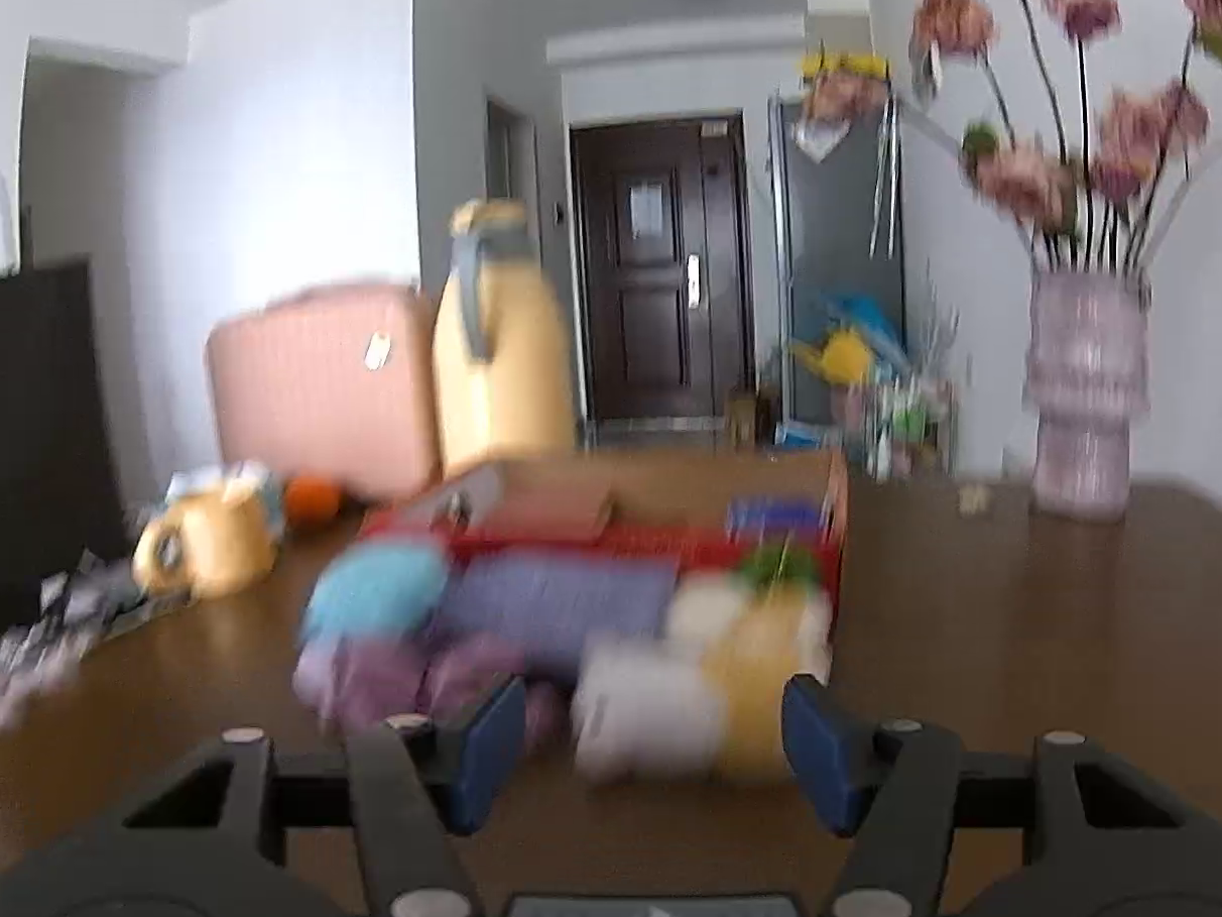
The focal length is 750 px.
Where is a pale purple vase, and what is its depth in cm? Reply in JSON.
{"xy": [1087, 319], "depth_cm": 60.0}
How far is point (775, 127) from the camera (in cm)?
294.3
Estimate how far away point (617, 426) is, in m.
5.107
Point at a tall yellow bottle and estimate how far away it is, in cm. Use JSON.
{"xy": [499, 328], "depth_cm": 68.5}
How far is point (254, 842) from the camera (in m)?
0.064
